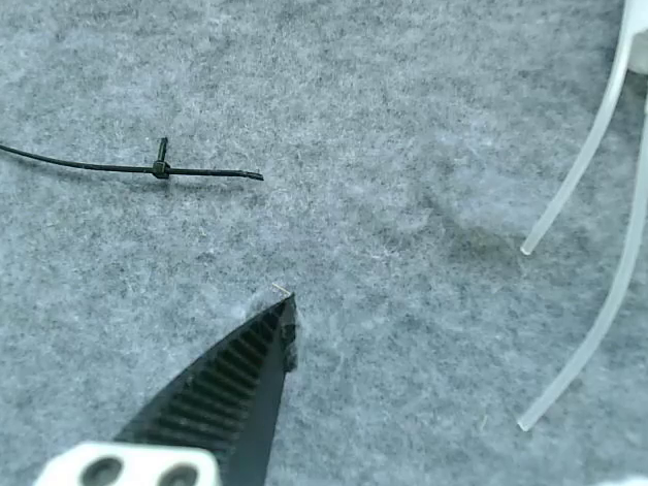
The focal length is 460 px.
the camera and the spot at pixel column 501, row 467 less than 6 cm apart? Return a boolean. false
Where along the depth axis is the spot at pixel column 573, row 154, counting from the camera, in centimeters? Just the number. 13.2
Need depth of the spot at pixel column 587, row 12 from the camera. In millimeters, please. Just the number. 137
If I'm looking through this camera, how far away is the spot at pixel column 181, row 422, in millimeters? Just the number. 87
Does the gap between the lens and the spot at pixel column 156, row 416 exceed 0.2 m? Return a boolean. false
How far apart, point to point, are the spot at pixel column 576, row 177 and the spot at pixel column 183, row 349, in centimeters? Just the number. 12.6
